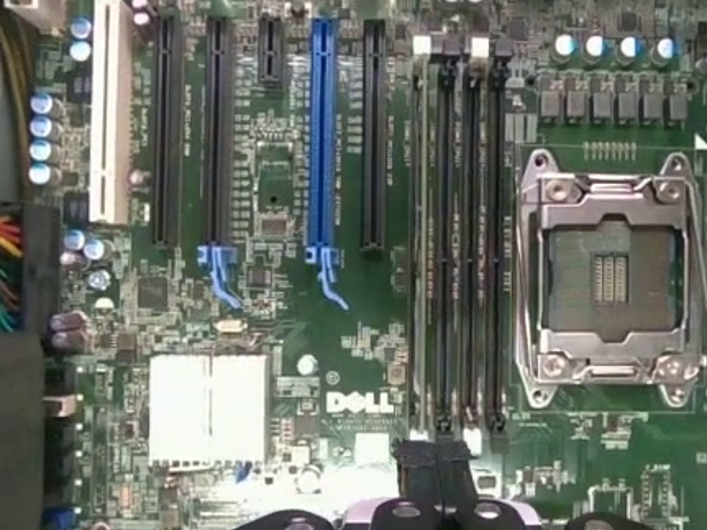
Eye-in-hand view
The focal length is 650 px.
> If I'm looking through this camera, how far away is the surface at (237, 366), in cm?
25.5 centimeters
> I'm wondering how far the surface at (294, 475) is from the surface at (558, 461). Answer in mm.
106 millimeters
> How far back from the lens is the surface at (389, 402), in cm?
25.9 centimeters
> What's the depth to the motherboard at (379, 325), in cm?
25.9 centimeters
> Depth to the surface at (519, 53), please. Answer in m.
0.258 meters
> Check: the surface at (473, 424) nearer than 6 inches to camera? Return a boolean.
false
